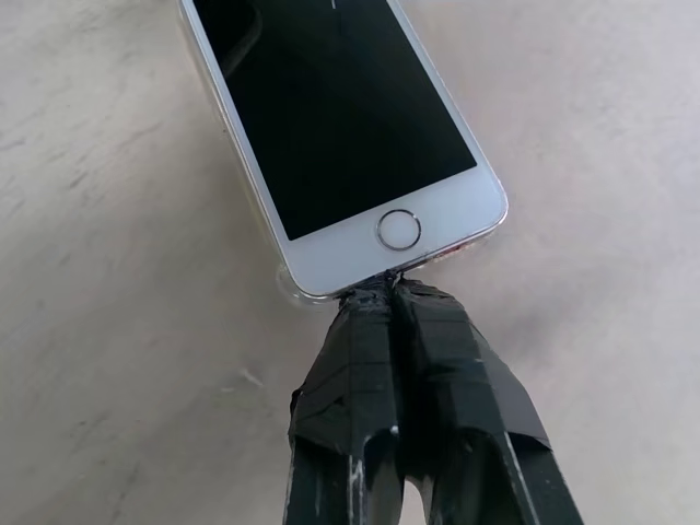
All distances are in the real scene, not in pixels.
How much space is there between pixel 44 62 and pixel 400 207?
0.356 ft

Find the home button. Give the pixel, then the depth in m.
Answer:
(398, 229), 0.103 m

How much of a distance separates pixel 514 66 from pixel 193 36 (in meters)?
0.095

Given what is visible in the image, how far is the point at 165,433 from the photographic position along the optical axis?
0.102m

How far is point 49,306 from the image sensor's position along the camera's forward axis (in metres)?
0.106

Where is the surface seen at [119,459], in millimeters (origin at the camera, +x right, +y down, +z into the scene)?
(-52, 46, 100)

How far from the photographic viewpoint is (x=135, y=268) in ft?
0.360

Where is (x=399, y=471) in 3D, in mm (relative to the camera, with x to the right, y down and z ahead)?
(8, 31, 63)

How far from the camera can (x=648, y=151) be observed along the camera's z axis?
0.127 meters

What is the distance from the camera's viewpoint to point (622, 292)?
117 millimetres

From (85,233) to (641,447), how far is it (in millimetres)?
151

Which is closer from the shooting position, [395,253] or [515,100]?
[395,253]

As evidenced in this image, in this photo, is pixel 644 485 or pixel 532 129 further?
pixel 532 129

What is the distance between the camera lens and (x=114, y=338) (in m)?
0.105

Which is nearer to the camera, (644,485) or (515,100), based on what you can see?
(644,485)

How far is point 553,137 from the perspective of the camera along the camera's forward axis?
4.98 inches

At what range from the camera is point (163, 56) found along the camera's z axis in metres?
0.123

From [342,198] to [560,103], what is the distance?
0.078 metres
